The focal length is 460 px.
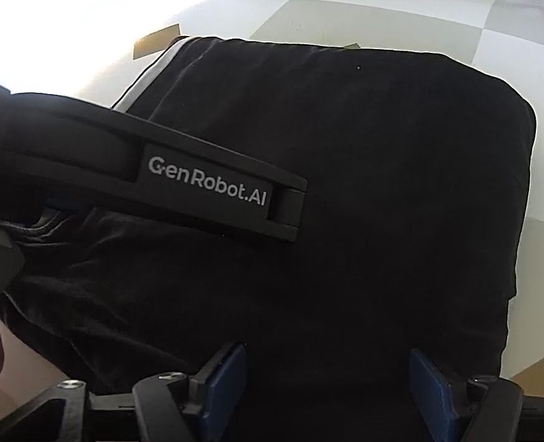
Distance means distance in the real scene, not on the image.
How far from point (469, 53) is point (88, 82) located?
304mm

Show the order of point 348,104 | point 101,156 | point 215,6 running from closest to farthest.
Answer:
point 101,156 → point 348,104 → point 215,6

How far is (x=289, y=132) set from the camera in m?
0.179

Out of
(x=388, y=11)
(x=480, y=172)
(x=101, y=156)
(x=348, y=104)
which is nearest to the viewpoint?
(x=101, y=156)

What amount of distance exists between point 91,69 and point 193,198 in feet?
1.067

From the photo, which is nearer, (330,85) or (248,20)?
(330,85)

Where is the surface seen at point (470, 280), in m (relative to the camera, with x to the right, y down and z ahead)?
(0.063, 0.019, 0.137)

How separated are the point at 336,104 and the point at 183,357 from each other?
0.113m

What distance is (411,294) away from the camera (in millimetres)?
138

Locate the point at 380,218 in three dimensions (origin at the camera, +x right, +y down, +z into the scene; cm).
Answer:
(3.6, -0.1, 15.2)

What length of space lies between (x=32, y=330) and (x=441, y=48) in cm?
31.7

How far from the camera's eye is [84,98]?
1.122 ft

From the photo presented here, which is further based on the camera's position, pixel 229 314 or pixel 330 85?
pixel 330 85

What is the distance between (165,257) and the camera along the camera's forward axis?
159mm

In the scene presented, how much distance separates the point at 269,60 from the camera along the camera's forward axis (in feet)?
0.682

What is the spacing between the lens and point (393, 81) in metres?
0.184

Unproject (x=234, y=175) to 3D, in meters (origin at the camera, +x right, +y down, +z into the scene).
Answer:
(-0.010, -0.012, 0.121)

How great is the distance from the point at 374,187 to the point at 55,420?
12.3 cm

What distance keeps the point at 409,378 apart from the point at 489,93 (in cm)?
12.3

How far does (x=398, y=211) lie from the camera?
0.152 meters

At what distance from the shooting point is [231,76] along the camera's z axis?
0.677ft

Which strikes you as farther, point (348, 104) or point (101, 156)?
point (348, 104)

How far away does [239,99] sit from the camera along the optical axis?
0.642 ft
